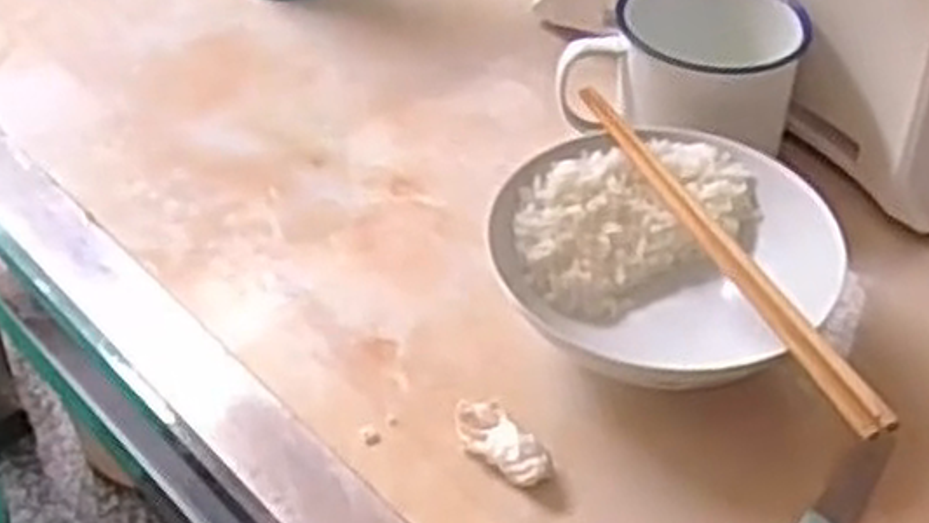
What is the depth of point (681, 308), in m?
0.561
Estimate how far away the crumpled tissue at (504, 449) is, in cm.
54.6
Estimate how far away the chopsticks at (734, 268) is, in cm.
56.2
